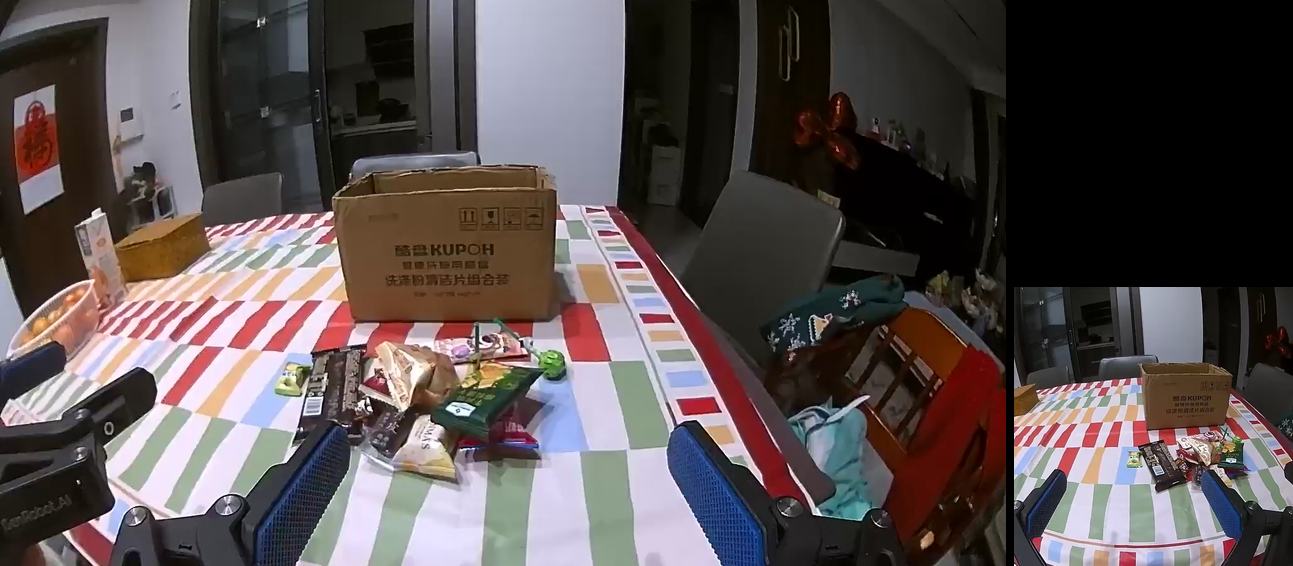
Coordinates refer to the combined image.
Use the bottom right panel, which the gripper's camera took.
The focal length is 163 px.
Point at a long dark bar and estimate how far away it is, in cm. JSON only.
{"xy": [1162, 464], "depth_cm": 30.8}
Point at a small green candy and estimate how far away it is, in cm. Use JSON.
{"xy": [1134, 459], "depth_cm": 33.2}
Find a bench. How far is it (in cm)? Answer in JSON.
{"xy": [1093, 499], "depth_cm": 26.4}
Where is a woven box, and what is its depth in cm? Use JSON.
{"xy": [1015, 401], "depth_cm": 56.8}
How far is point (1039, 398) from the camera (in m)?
0.758
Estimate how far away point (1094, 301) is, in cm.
269.7
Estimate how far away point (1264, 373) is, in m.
0.692
